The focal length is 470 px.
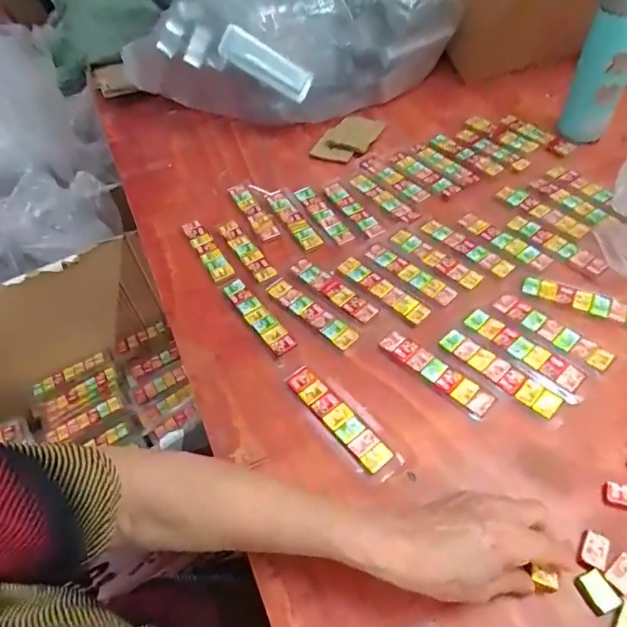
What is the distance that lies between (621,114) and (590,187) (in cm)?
23.7

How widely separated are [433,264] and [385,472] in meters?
0.250

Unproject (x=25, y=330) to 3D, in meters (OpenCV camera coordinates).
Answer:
(-0.490, 0.028, 0.798)

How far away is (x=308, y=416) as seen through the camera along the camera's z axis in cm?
43.8

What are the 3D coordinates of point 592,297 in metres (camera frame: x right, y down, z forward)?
(0.293, -0.017, 0.491)

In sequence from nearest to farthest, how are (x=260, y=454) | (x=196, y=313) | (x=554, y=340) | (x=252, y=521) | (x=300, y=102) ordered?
(x=252, y=521) < (x=260, y=454) < (x=554, y=340) < (x=196, y=313) < (x=300, y=102)

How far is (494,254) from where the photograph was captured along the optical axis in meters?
0.541

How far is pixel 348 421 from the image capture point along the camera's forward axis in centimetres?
42.5

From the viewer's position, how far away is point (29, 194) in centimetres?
104.5

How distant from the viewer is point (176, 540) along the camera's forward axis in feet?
1.069

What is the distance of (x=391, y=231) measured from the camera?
0.578m

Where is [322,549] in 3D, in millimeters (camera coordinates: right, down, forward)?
(6, 158, 313)

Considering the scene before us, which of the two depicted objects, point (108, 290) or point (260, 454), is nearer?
point (260, 454)

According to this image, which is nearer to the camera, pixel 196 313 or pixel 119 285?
pixel 196 313

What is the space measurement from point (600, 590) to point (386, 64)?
0.730m

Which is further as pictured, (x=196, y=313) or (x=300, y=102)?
(x=300, y=102)

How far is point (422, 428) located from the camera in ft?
1.388

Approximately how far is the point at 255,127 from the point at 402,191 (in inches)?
10.73

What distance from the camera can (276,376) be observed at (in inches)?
18.50

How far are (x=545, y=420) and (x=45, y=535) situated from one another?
0.385 meters

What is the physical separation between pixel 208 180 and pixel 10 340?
454 mm

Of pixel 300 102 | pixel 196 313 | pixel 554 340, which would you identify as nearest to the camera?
pixel 554 340

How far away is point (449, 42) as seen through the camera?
75.6 centimetres
